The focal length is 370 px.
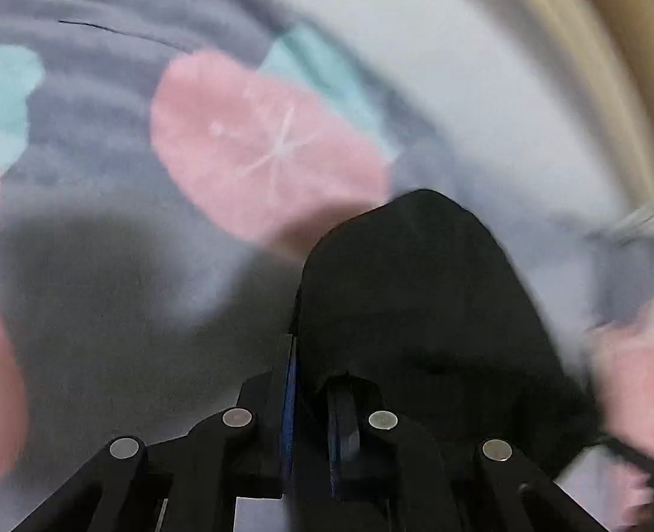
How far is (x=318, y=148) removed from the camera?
26.0 centimetres

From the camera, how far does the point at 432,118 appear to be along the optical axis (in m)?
0.394

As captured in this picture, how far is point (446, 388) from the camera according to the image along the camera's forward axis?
0.169m

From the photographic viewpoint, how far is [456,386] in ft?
0.561

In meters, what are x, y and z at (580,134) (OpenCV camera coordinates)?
(0.392, -0.195, 0.435)

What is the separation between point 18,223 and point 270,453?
0.152m

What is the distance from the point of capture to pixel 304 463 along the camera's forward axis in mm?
139

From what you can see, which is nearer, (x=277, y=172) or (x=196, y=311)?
(x=196, y=311)

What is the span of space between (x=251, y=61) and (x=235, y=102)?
52mm

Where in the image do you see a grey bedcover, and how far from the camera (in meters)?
(82,288), 0.138 meters

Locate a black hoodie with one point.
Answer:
[415,294]

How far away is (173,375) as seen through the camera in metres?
0.152

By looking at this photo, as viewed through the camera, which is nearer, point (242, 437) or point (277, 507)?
point (242, 437)

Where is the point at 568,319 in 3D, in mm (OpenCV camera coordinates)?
(352, 83, 447)

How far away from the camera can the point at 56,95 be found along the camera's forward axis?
15.0 cm

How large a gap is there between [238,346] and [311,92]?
0.211m

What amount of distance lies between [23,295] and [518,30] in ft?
1.613

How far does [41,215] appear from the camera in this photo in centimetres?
13.3

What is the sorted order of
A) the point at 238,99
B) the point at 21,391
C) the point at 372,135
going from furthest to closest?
1. the point at 372,135
2. the point at 238,99
3. the point at 21,391
